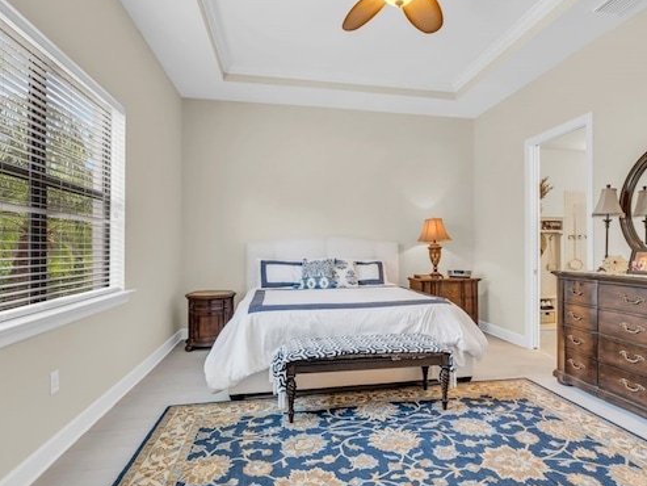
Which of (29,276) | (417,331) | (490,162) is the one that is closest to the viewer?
(29,276)

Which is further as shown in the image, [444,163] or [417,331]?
[444,163]

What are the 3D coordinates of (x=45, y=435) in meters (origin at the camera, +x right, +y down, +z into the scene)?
(-1.39, 0.97, 2.11)

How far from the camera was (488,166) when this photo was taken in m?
5.10

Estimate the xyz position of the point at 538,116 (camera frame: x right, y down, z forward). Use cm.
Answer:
(229, -134, 406)

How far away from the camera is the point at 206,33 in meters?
3.48

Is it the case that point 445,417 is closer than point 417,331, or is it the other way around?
point 445,417

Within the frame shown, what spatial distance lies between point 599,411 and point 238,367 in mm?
2470

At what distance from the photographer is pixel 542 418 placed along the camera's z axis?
2457 mm

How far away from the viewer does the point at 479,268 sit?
17.3 ft

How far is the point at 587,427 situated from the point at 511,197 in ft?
9.53

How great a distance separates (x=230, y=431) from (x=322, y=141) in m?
3.71

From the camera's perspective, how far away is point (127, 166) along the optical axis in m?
3.25

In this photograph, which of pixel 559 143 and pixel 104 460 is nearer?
pixel 104 460

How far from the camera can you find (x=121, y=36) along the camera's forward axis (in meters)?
3.11

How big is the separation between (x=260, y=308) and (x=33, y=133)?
1.70m

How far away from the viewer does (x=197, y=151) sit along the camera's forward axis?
500 centimetres

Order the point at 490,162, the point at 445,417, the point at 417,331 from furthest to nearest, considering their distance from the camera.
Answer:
the point at 490,162 → the point at 417,331 → the point at 445,417

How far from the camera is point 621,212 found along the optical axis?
2.95 metres

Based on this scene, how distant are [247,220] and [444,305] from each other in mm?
2798

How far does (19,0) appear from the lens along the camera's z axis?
198 centimetres

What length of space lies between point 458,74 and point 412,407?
369cm

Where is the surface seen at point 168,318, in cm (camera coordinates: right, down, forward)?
(-165, 81, 441)
